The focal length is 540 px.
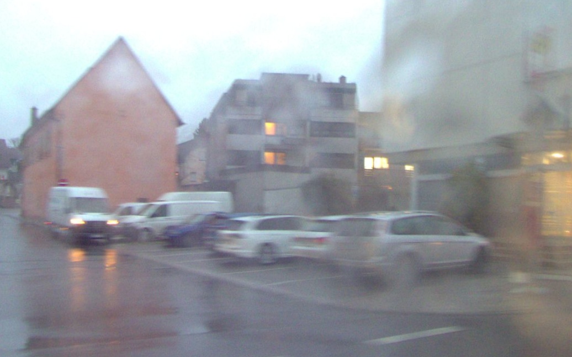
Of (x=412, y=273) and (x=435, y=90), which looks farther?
(x=435, y=90)

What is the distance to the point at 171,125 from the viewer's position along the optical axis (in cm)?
3791

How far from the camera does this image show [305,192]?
29.7 m

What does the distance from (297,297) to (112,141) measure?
92.1 feet

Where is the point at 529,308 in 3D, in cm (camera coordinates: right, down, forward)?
(386, 201, 913)

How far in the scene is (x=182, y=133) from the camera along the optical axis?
4385 centimetres

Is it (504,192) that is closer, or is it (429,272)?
(429,272)

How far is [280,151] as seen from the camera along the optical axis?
177 feet

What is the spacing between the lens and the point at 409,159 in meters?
25.4

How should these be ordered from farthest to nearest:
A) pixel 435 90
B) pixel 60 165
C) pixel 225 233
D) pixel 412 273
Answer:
pixel 60 165
pixel 435 90
pixel 225 233
pixel 412 273

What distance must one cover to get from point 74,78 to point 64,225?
1283 centimetres

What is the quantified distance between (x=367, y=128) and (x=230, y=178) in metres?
19.9

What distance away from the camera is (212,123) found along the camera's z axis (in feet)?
195

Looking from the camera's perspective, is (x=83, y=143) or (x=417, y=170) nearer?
(x=417, y=170)

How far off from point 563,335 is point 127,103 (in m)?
28.2

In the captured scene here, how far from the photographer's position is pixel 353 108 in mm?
53592

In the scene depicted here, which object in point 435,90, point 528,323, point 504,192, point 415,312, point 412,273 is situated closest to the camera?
point 415,312

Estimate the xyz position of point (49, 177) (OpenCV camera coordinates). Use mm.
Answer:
(-15397, -65, 33930)

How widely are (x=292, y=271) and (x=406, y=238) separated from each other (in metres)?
3.09

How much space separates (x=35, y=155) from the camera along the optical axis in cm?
3977

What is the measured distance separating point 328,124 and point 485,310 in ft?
148

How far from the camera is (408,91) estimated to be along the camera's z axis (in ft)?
83.9

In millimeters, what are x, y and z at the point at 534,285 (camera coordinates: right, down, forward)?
(4451, 1876, 10342)
